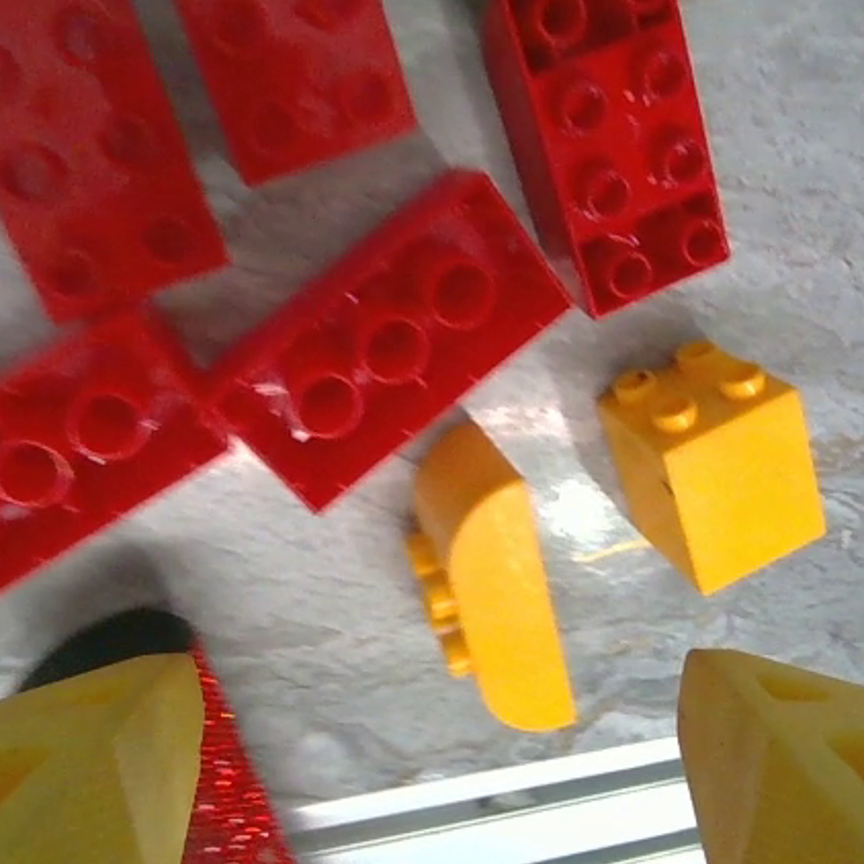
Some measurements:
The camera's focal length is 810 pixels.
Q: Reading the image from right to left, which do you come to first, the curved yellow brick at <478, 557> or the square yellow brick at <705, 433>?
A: the square yellow brick
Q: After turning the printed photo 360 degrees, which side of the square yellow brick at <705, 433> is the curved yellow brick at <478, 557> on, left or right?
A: left
